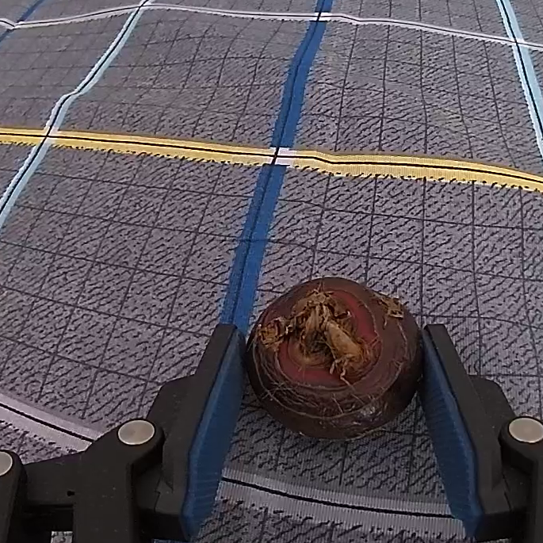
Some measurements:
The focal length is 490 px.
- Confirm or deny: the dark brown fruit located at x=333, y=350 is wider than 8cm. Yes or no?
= No
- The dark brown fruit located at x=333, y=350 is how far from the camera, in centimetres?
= 10.2
